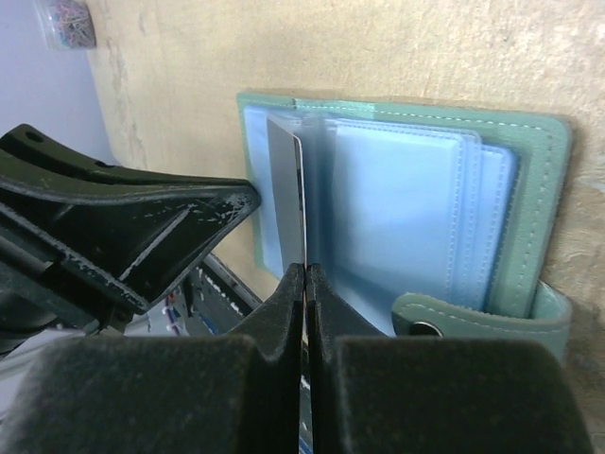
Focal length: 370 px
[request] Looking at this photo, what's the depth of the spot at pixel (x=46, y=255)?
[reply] About 16.2 centimetres.
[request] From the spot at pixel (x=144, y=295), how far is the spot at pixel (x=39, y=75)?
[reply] 56.6 centimetres or so.
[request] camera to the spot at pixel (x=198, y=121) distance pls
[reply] Roughly 26.4 centimetres.
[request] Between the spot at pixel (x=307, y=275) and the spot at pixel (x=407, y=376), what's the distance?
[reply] Roughly 9.7 centimetres.
